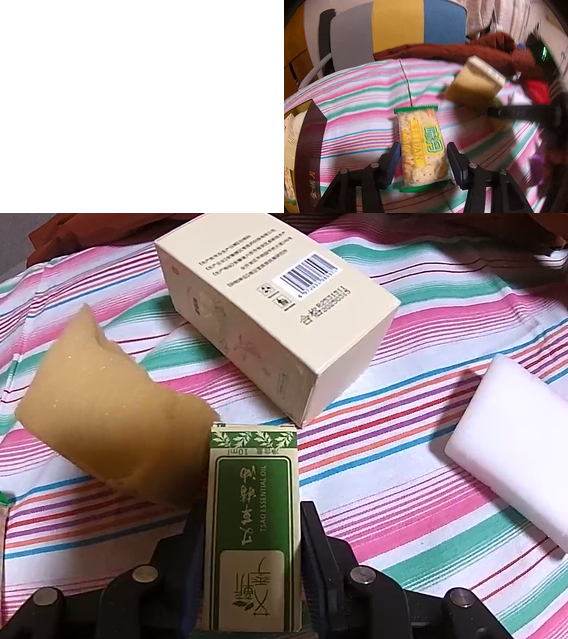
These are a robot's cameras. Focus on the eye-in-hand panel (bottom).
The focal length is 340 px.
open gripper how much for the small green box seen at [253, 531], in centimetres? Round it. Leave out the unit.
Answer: 3
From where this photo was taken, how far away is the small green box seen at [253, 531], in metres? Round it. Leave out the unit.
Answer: 0.10
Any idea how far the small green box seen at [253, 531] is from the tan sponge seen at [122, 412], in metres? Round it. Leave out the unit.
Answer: 0.06
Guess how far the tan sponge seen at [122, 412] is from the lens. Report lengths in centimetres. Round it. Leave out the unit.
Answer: 10
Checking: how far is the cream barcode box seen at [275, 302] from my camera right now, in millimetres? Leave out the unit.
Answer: 114
